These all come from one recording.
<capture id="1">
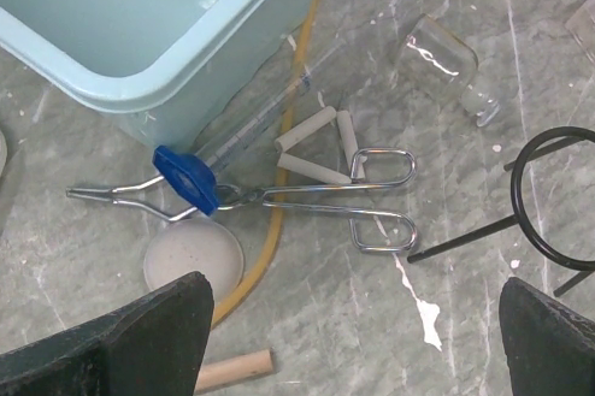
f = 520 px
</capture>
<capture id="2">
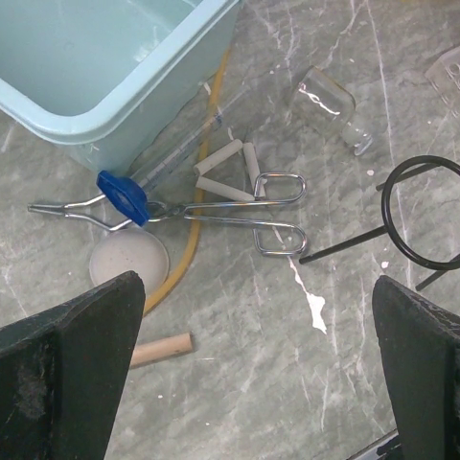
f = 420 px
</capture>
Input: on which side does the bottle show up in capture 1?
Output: Right.
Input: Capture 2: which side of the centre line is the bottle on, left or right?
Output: Right.
